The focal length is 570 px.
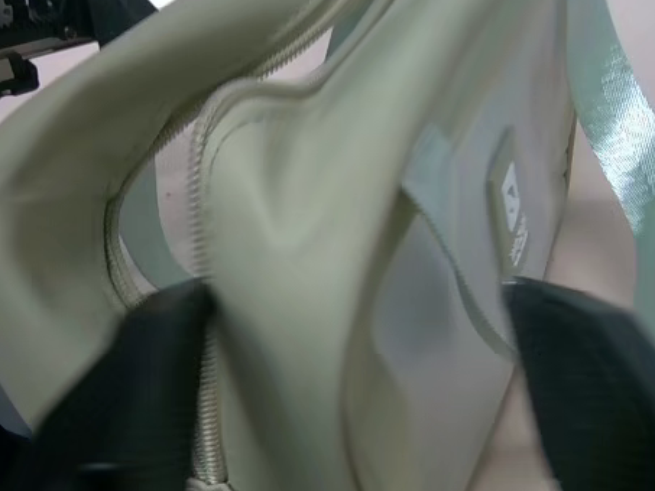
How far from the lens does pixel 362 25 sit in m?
0.108

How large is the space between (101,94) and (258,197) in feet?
0.111

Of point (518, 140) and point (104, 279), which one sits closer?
point (104, 279)

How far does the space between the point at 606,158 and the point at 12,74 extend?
0.210 m

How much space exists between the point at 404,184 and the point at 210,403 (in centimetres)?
5.0

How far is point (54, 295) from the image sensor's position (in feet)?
0.317

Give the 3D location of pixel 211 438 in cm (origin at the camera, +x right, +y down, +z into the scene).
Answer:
(-2.0, 3.4, 10.0)

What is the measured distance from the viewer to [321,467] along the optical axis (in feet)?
0.302

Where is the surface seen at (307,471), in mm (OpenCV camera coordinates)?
(-3, 37, 94)

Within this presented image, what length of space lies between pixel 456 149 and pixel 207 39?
0.171 ft

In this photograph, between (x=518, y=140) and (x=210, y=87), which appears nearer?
(x=210, y=87)

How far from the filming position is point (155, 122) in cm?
10.5

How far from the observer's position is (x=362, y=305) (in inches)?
3.38

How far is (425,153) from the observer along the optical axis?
100mm

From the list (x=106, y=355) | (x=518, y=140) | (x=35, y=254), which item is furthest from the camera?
(x=518, y=140)

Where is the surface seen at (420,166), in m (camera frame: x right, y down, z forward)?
(0.016, -0.013, 0.098)

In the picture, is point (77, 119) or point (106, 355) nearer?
point (106, 355)

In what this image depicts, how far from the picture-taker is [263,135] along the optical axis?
0.310ft

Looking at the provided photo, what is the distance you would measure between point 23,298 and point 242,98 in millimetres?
49

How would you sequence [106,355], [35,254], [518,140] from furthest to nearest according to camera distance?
[518,140] → [35,254] → [106,355]

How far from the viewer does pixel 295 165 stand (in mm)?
95

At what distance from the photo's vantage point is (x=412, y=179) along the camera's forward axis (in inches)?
3.74

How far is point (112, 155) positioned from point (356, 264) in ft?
0.166
